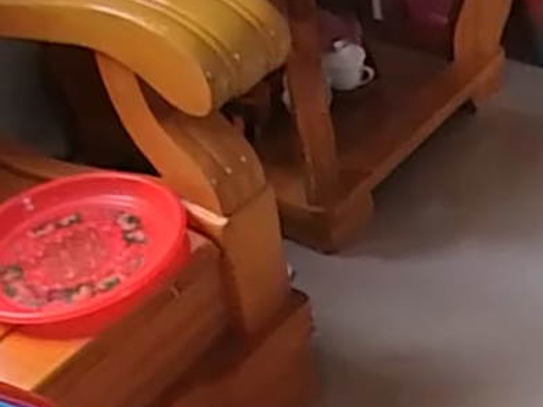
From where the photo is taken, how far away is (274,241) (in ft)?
3.035

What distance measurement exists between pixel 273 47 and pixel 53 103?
898 mm

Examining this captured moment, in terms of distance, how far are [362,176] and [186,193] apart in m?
0.435

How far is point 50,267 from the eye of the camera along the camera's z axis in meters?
0.896

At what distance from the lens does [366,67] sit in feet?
4.810

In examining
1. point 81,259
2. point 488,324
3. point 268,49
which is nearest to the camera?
point 268,49

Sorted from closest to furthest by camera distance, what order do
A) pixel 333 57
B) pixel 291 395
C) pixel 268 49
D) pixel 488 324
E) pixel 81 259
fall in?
pixel 268 49
pixel 81 259
pixel 291 395
pixel 488 324
pixel 333 57

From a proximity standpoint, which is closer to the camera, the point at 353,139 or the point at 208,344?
the point at 208,344

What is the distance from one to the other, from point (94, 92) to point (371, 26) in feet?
1.671

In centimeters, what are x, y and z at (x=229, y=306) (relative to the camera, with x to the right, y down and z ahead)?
(-4.5, 11.0, 94.3)

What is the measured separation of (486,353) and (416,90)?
47.1cm

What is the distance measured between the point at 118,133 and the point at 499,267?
2.294 feet

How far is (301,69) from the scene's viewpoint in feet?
3.771

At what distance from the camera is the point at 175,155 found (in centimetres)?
92.2

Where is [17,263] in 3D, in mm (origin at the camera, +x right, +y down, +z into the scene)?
(-264, 63, 923)

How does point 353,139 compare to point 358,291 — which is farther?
point 353,139

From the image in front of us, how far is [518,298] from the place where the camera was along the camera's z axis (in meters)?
1.292

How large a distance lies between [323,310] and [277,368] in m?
0.325

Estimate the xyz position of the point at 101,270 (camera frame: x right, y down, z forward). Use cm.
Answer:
(-16.6, 6.6, 86.5)

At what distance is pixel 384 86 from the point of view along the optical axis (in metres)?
1.514

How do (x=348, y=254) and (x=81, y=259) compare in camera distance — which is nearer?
(x=81, y=259)

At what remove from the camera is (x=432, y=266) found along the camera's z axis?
1.329m

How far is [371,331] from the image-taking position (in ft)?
4.273
